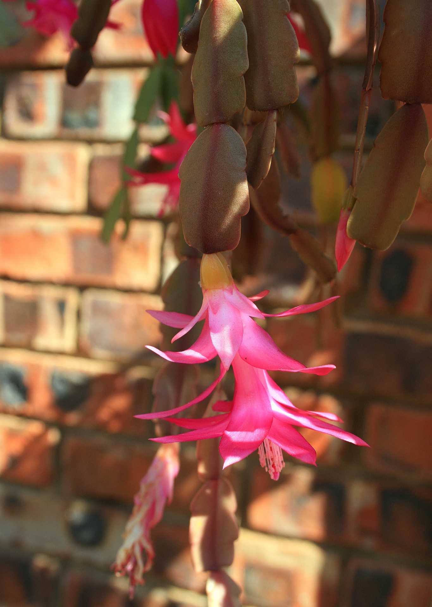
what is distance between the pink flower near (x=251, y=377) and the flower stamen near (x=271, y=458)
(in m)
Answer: 0.028 metres
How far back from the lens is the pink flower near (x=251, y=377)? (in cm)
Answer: 18.4 centimetres
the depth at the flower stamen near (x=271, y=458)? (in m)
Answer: 0.196 metres
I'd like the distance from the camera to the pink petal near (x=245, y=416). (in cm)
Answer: 17.6 centimetres
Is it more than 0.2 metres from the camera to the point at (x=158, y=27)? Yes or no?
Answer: yes
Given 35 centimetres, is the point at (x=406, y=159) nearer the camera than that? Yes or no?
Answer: yes
